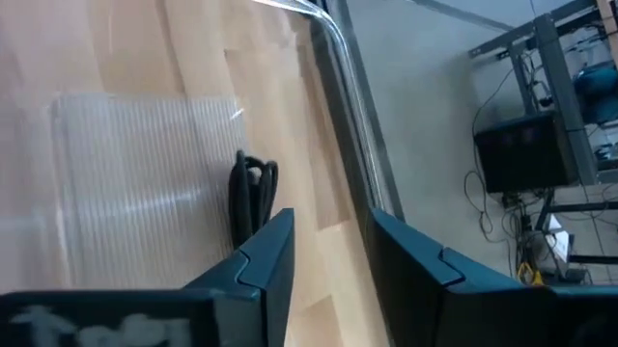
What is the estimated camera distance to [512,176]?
2.167 meters

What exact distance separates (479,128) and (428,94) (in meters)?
0.629

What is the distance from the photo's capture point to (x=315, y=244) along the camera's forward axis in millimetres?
268

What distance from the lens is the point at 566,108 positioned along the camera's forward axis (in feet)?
6.811

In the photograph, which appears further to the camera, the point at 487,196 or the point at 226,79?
the point at 487,196

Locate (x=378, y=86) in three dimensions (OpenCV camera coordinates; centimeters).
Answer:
(38.5, -47.7, 175.7)

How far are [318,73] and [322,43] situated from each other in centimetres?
2.9

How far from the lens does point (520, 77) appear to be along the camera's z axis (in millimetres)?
2456

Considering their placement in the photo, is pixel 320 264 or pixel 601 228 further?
pixel 601 228

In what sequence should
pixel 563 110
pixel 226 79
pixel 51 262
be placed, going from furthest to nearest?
pixel 563 110 → pixel 226 79 → pixel 51 262

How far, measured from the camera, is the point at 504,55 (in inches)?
106.91

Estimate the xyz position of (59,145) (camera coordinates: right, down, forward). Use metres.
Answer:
(-0.140, -0.015, 0.175)

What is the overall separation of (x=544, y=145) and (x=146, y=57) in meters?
2.418

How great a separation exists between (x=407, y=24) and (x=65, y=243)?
89.70 inches

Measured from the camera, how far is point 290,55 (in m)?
0.289

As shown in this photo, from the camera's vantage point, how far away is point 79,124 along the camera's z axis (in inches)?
7.18

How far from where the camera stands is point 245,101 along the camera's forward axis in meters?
0.252

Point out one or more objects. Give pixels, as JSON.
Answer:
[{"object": "clear tray", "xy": [135, 183]}]
